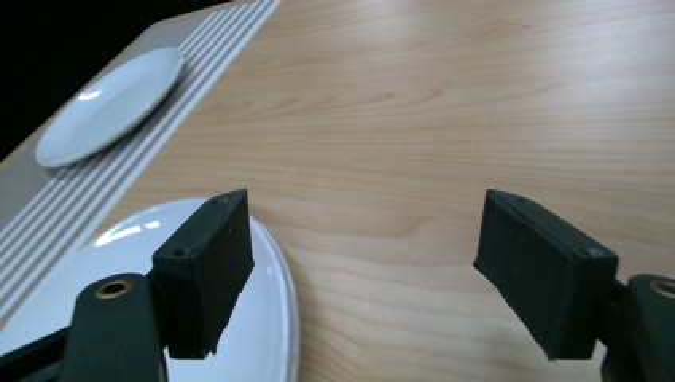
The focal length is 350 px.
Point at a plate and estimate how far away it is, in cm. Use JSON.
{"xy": [105, 110], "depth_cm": 44.7}
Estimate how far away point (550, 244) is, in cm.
7.0
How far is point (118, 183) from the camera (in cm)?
31.5
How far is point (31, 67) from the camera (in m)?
0.81
